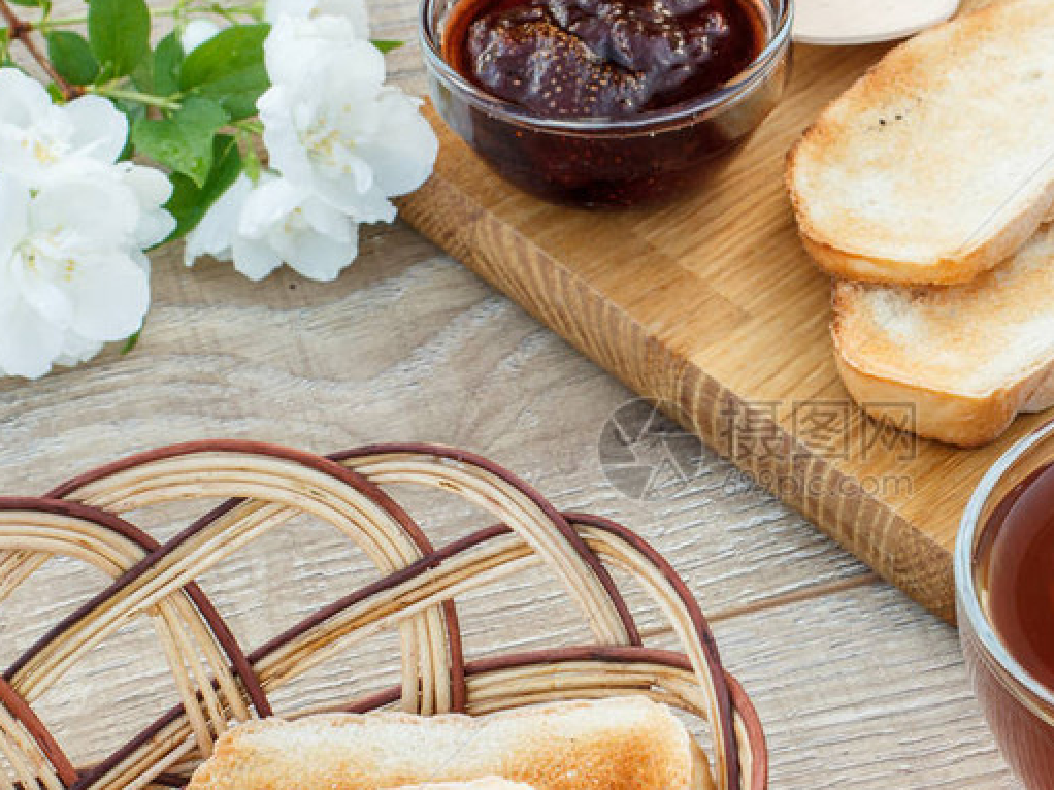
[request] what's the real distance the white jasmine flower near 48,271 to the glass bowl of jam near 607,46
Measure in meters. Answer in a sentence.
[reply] The distance from the white jasmine flower near 48,271 to the glass bowl of jam near 607,46 is 0.129 metres.
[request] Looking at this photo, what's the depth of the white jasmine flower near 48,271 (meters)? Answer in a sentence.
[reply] The depth of the white jasmine flower near 48,271 is 0.575 metres.
